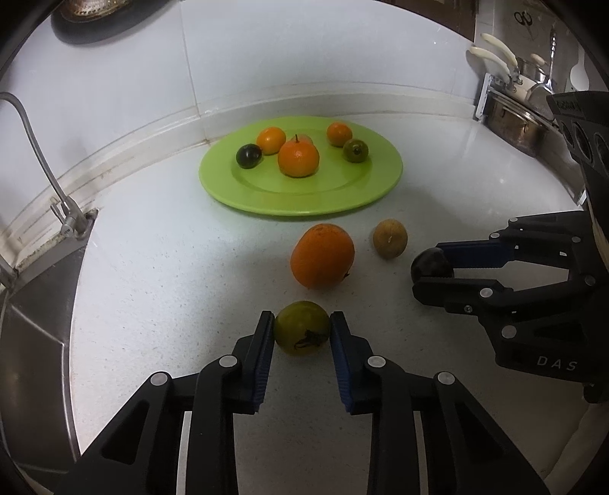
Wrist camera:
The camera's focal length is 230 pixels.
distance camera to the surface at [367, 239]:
7 in.
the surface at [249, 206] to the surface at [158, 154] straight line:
10 in.
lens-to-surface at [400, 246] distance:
6 in.
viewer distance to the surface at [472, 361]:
4 in.
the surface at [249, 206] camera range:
7 in.
